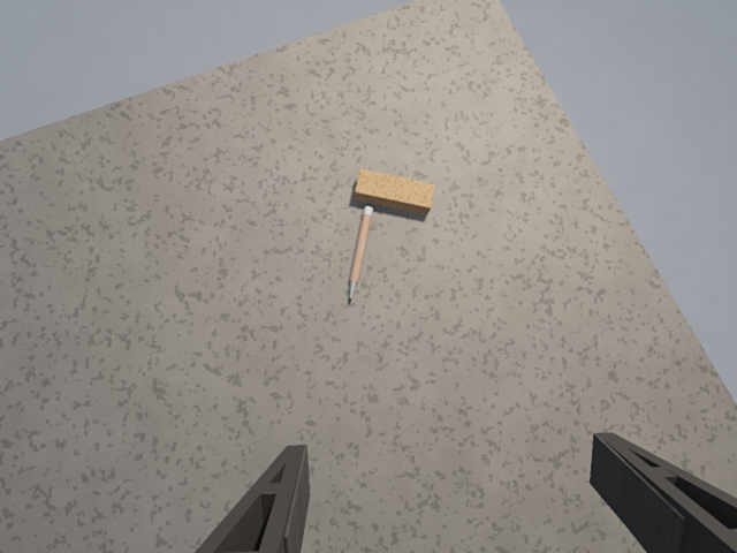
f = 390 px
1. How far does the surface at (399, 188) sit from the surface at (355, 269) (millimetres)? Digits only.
104
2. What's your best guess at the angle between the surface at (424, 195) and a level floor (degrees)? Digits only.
0
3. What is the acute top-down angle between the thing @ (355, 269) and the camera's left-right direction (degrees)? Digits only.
79
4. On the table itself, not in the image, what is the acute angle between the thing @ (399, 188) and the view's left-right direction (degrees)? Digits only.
12
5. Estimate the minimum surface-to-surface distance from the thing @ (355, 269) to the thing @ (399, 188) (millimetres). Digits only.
8
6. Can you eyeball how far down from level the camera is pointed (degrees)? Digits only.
78
